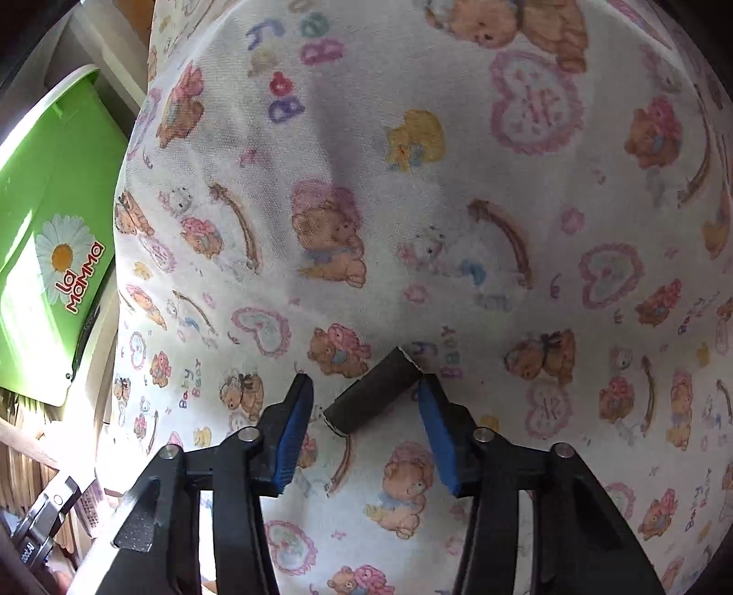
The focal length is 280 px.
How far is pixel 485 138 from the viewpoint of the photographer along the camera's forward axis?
2.25 inches

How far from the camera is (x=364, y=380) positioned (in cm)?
12.7

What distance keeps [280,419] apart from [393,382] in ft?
0.18

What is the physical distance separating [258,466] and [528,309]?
0.11 meters

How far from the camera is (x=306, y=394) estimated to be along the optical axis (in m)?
0.10

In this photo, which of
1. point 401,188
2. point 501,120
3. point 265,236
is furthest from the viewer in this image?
point 265,236

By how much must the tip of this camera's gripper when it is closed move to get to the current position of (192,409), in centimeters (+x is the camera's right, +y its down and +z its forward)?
(-12.5, 3.6, 3.5)

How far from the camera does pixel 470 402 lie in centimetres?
11.9

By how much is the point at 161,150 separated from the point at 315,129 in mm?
62

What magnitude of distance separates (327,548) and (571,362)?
0.502 ft

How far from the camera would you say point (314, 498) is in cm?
11.9

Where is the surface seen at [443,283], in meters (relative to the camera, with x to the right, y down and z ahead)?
(0.028, -0.009, 0.100)

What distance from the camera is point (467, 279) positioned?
9.6 centimetres

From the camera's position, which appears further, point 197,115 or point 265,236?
point 265,236

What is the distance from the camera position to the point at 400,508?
10.7 cm

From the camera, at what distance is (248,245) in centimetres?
10.1

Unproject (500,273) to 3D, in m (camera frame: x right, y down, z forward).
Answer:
(0.047, -0.012, 0.091)

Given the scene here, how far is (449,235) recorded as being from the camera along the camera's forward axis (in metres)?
0.08

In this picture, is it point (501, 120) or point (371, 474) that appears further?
point (371, 474)

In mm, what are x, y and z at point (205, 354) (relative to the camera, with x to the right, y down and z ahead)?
(-111, 32, 172)

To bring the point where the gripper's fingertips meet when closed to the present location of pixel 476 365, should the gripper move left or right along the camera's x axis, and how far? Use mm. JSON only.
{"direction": "right", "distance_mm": 50}

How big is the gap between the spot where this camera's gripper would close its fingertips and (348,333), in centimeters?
2.7

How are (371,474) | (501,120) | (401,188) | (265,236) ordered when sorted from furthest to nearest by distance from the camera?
1. (371,474)
2. (265,236)
3. (401,188)
4. (501,120)

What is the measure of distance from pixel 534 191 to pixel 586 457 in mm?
122

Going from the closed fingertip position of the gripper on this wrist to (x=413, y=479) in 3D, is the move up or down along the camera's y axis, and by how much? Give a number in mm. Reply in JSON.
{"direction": "down", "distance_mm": 43}

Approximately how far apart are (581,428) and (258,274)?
166 mm
